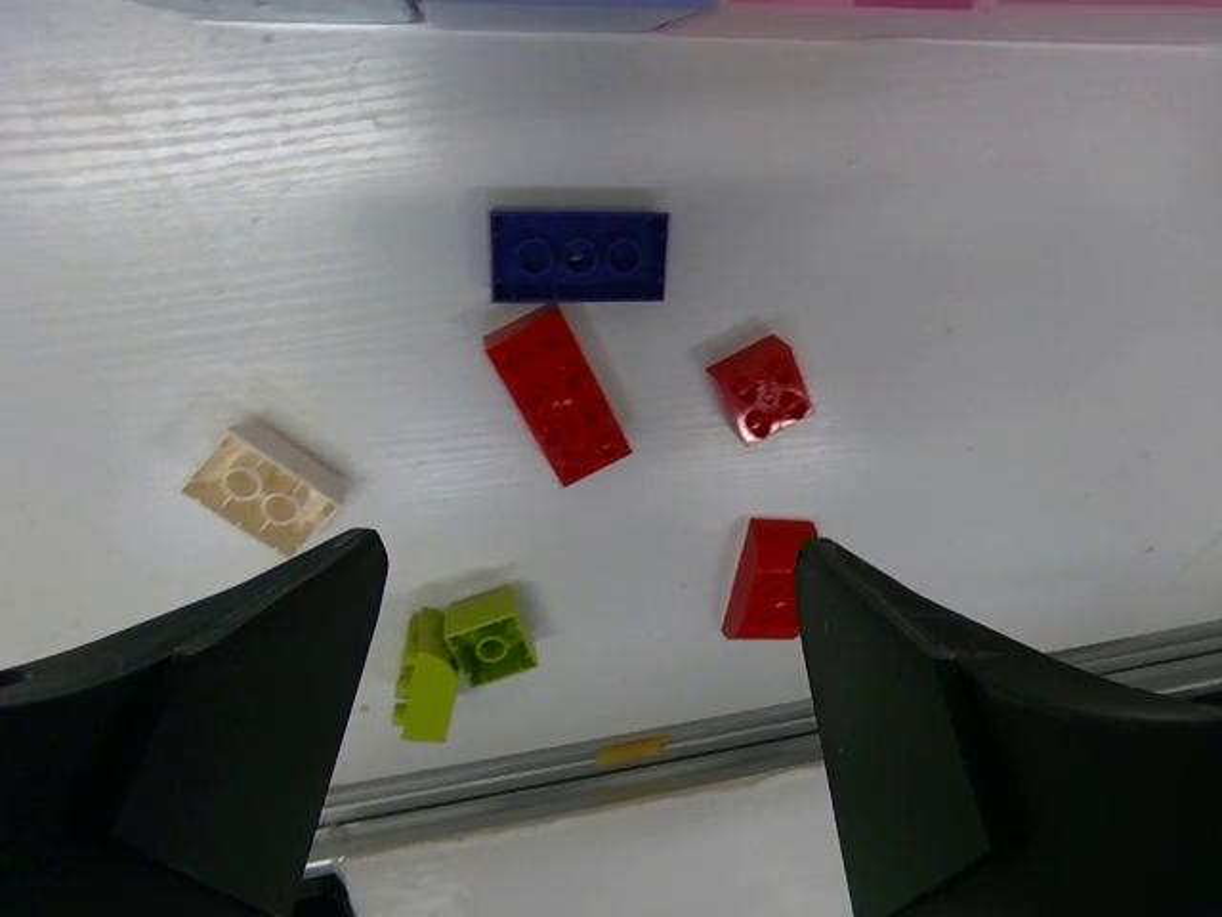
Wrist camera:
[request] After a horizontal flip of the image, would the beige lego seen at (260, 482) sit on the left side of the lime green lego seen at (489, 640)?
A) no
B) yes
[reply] A) no
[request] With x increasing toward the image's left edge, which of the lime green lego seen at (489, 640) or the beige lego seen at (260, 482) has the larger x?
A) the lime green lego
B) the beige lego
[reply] B) the beige lego
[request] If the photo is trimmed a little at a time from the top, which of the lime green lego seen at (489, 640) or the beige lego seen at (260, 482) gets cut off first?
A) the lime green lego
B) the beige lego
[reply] B) the beige lego
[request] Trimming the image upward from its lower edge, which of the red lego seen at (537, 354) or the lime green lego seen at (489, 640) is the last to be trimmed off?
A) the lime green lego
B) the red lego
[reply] B) the red lego
